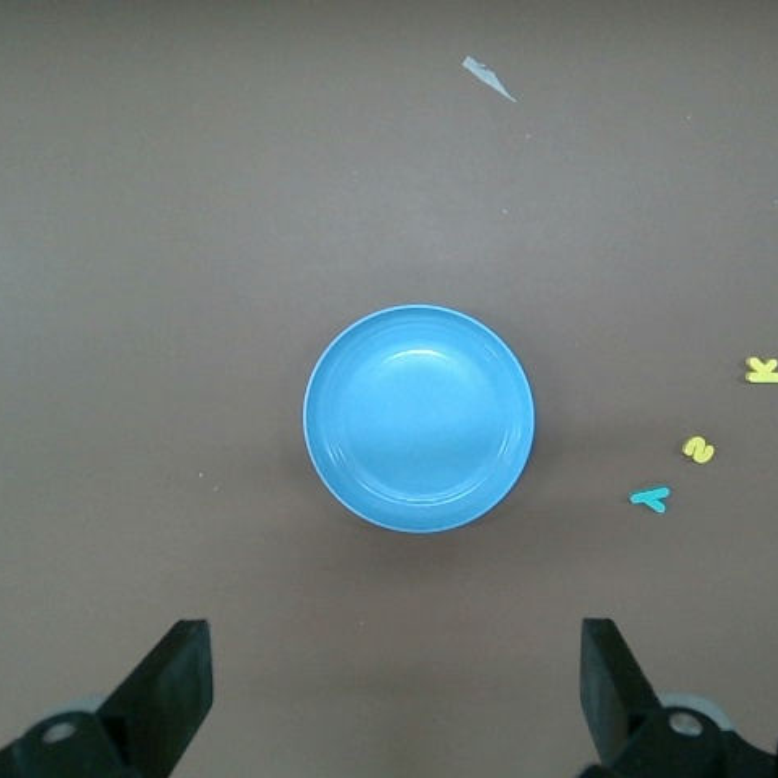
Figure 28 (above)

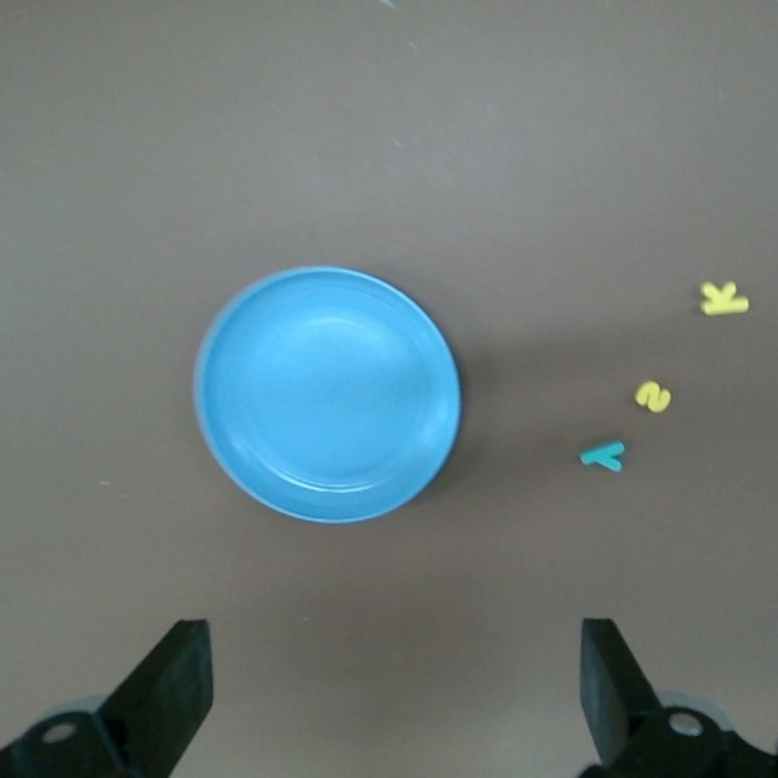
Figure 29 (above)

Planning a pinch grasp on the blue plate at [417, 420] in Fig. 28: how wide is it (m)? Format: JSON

{"answer_m": 0.199}

